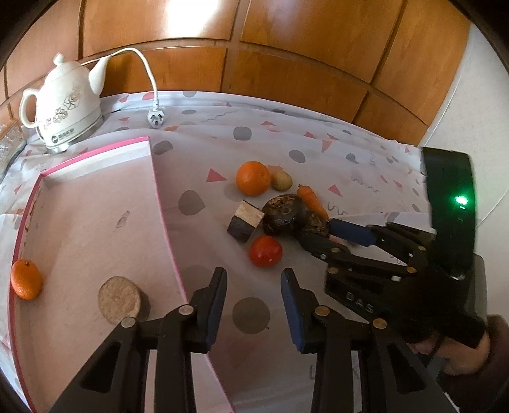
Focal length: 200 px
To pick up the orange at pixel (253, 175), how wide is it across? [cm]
3.9cm
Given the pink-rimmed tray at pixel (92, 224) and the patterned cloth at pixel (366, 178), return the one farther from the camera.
the patterned cloth
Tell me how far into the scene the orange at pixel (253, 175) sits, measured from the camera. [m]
0.210m
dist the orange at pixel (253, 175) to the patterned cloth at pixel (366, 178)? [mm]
262mm
